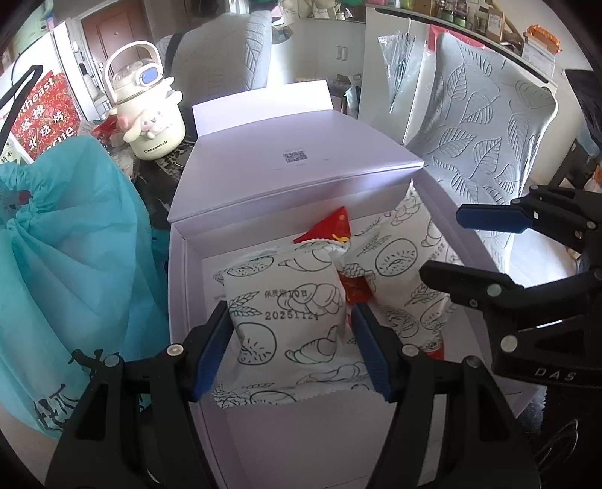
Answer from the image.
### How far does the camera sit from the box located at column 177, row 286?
13.7 cm.

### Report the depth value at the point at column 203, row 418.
9.9 cm.

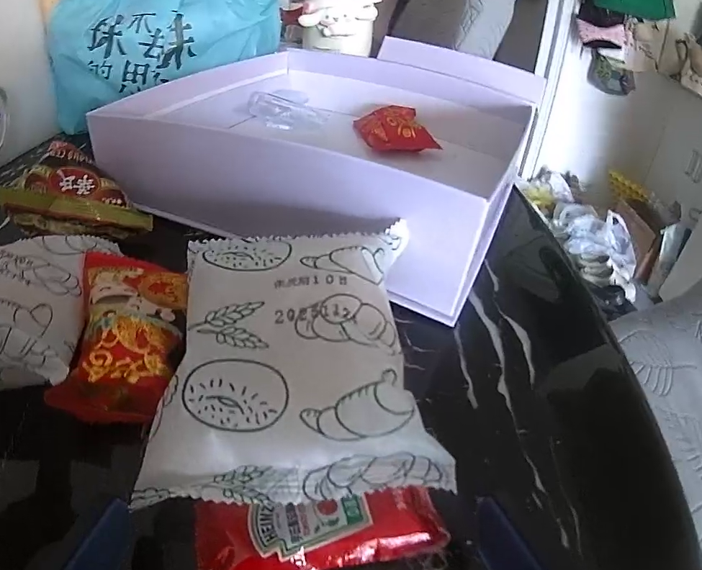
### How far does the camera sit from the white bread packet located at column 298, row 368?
10.9 cm.

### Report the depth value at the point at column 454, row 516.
12.1 cm.

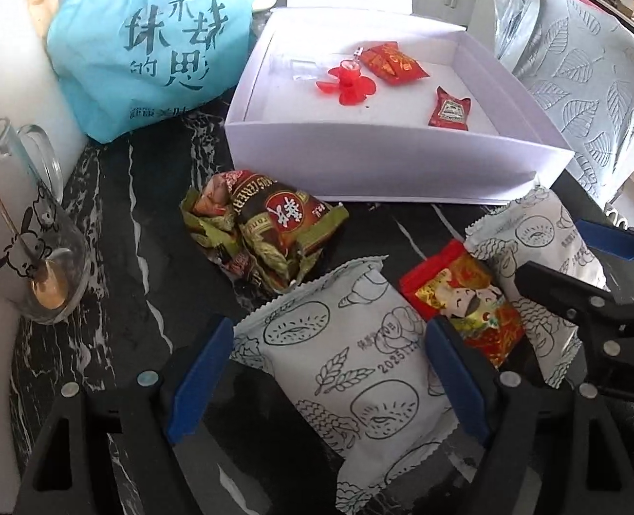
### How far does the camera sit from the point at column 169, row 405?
6.6 cm.

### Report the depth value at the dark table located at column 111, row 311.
14.7 cm.

